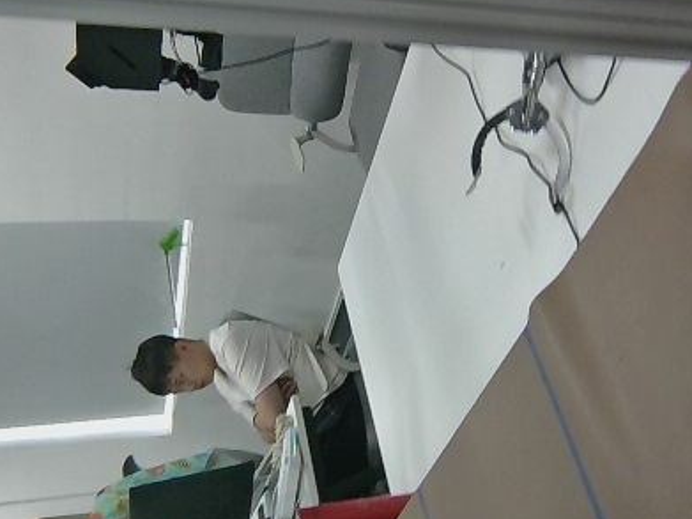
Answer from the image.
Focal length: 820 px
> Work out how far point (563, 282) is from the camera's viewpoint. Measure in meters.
0.78 m
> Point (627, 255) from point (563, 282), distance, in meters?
0.10 m
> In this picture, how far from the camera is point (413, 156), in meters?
1.42 m
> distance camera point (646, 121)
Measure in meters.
0.81 m
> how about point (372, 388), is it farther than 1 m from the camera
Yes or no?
yes
